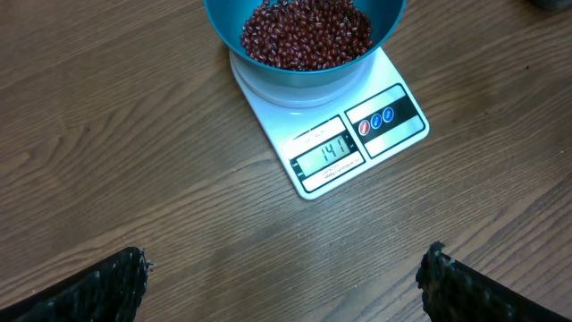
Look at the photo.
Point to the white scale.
<358, 134>
